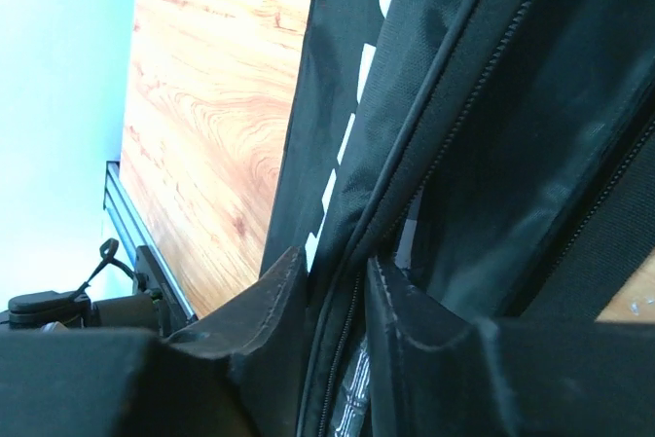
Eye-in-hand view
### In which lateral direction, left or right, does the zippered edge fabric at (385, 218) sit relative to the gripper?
Right

